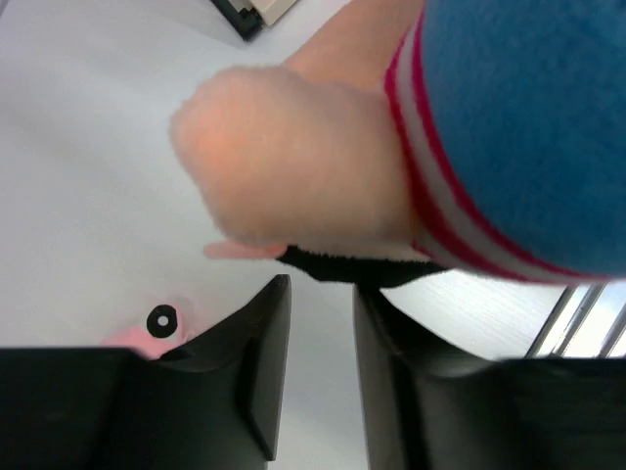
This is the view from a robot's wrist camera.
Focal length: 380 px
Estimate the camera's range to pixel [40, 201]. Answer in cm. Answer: 44.5 cm
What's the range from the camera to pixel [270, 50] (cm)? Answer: 39.4 cm
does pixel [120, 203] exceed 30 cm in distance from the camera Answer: yes
